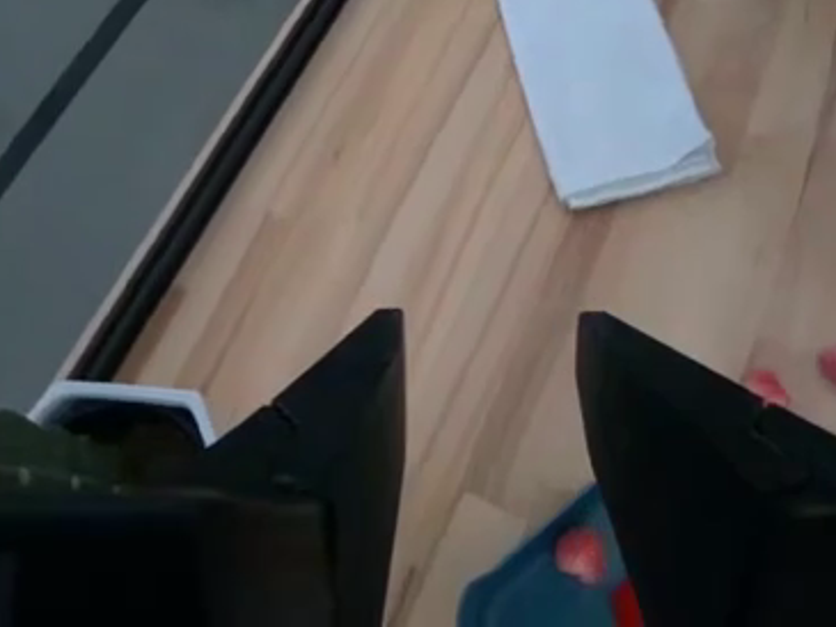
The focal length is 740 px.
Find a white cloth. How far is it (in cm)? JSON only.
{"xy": [626, 136], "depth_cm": 53.4}
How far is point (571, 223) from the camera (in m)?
0.520
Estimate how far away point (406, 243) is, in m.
0.529
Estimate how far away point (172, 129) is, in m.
1.668
